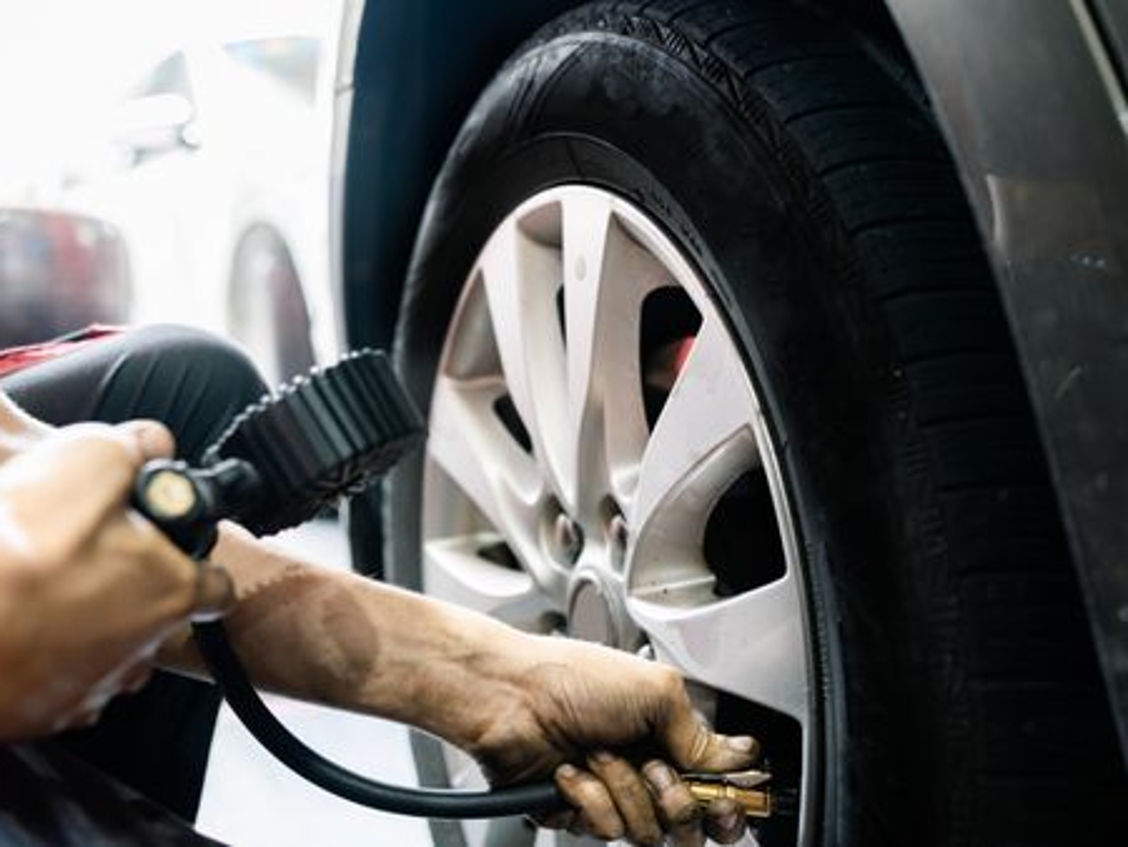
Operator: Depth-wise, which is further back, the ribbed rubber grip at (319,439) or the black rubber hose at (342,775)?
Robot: The black rubber hose
